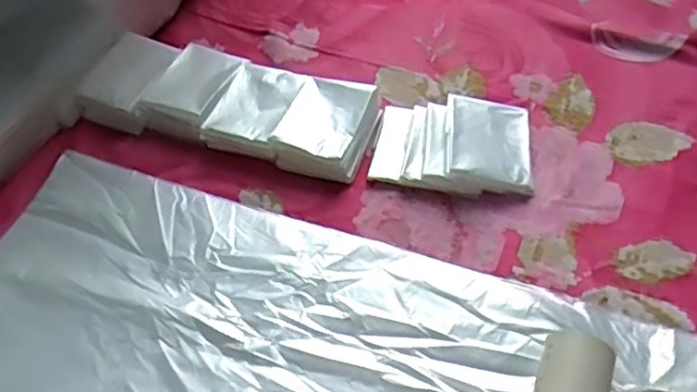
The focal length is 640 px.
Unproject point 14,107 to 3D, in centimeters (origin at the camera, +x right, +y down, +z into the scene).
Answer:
(-28.0, -7.4, 53.6)

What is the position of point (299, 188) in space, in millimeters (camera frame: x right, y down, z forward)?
(-39, -6, 505)

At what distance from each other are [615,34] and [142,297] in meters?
0.461

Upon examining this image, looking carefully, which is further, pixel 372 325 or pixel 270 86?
pixel 270 86

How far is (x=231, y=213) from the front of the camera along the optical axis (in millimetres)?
488

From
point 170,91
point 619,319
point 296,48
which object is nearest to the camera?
point 619,319

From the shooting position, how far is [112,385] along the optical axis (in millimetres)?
408

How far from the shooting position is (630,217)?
45.9 centimetres

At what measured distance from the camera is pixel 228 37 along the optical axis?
2.065 ft

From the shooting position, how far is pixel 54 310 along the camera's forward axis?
0.446 meters

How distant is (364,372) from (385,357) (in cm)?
1.6

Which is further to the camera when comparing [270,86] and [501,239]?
[270,86]

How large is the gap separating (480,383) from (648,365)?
0.098 meters

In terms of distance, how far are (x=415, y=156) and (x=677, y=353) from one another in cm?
22.1

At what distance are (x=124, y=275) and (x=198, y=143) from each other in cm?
13.8

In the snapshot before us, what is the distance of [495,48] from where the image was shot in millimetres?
585

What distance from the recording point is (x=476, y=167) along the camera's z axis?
0.474 meters

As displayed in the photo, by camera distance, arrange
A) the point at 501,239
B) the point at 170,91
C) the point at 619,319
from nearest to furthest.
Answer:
the point at 619,319, the point at 501,239, the point at 170,91

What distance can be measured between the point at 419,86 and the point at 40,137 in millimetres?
333

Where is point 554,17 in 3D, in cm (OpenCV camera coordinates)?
(19.4, -16.9, 60.5)

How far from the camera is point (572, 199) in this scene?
47.3cm

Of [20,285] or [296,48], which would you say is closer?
[20,285]

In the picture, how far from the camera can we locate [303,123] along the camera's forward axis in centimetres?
51.4
